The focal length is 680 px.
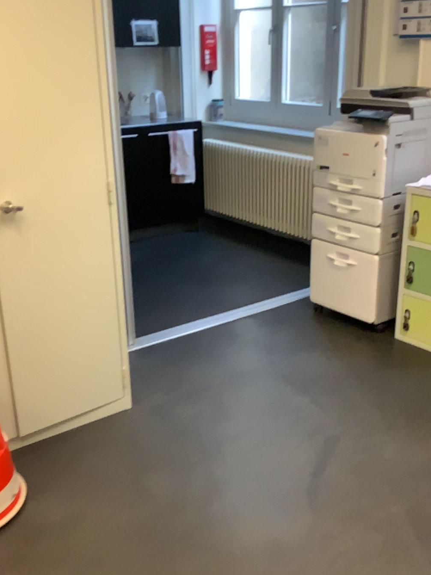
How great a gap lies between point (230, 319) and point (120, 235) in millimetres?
1253

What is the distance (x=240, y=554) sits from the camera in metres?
2.08

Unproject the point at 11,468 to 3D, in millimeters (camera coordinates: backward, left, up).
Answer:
(-2484, 739, -653)

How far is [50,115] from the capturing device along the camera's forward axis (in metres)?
2.41

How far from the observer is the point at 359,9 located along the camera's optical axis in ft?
13.4

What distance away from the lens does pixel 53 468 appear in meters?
2.55

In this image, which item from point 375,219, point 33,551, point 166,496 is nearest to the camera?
point 33,551

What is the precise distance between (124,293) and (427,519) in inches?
57.6

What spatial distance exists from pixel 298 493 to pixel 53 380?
105 centimetres

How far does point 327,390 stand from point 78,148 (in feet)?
4.94

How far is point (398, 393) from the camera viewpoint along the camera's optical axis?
9.94 feet

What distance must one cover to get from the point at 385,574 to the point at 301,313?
210 centimetres

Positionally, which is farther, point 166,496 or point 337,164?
point 337,164

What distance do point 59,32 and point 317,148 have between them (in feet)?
5.80

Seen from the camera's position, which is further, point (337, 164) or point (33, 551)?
point (337, 164)

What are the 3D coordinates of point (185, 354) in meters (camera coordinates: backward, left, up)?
(-3.45, 0.15, -0.34)

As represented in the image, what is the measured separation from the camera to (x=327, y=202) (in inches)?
147

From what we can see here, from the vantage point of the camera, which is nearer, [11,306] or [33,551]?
[33,551]

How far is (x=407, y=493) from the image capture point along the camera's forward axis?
2.34 meters

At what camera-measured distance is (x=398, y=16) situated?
3.81 metres

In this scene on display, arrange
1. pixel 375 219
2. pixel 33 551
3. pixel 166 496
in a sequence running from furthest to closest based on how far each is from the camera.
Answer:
pixel 375 219 > pixel 166 496 > pixel 33 551

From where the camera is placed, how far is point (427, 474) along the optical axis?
2448 mm

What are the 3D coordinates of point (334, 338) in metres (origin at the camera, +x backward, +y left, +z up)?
(-3.61, -0.63, -0.27)
